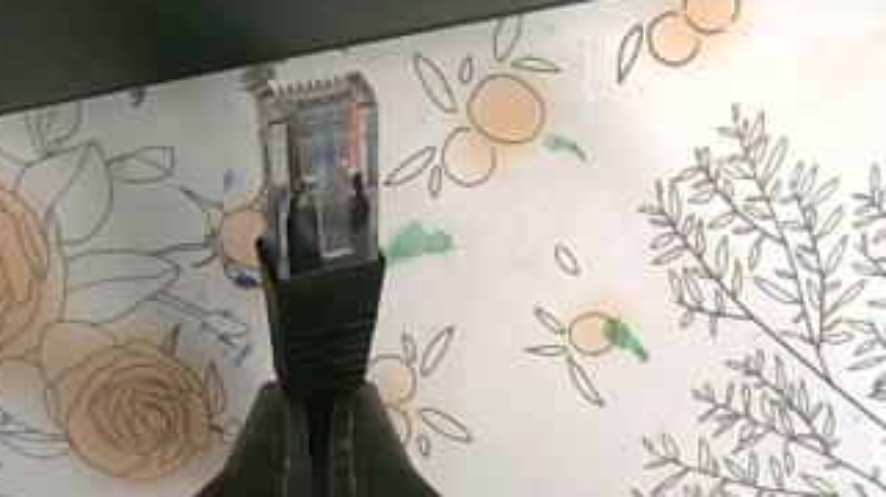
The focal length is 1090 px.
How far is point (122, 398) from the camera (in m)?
0.191
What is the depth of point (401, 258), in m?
0.185
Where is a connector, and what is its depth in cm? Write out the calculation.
Position in the image: (318, 131)
Edges: (259, 240), (375, 234)
Size in the image = √((375 − 259)² + (240 − 234)²) = 116 px
True size ≈ 1.3 cm
Depth = focal length × true size ÷ size in the image = 1090 × 1.3 ÷ 116 = 12.2 cm
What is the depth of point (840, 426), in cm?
19.8
